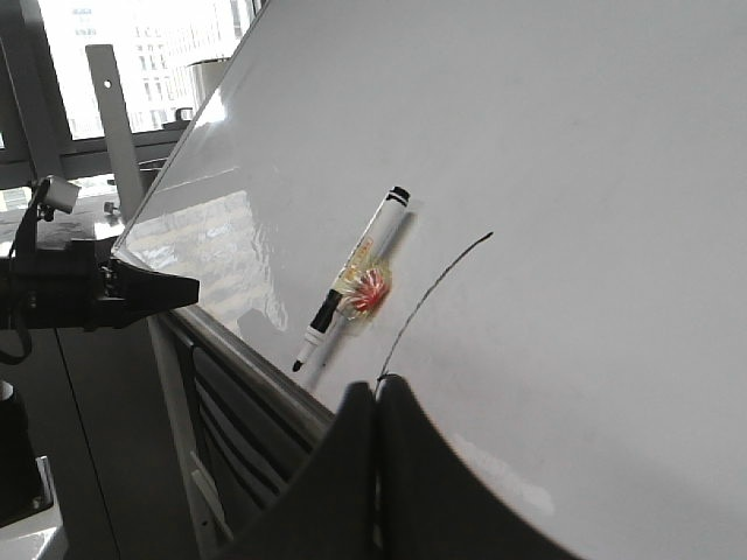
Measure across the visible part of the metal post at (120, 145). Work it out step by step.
Actual span ≈ 23.2 cm
Edge pixels: (98, 45), (135, 211)
Span in pixels = √((135 - 98)² + (211 - 45)²) = 170 px
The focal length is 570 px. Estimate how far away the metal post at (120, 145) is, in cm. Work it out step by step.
Distance = focal length · actual span / span in pixels = 570 · 23.2 / 170 = 77.8 cm
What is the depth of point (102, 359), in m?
1.08
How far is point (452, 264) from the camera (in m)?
0.35
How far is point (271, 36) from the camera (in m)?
0.79
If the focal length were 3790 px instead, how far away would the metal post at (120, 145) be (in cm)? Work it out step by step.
Distance = focal length · actual span / span in pixels = 3790 · 23.2 / 170 = 517.2 cm
